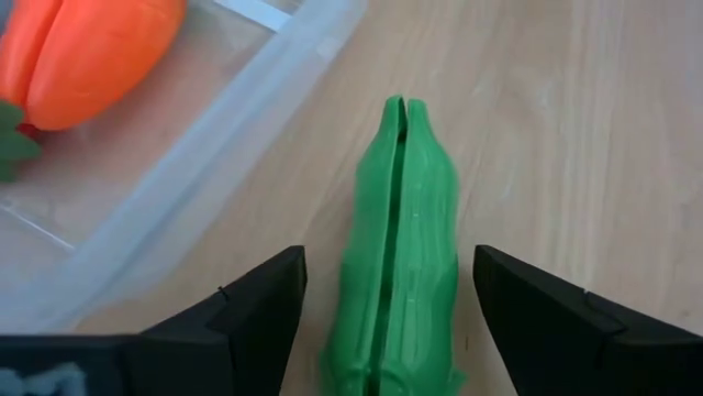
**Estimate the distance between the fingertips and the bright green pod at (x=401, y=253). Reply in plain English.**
I estimate 0.034 m.

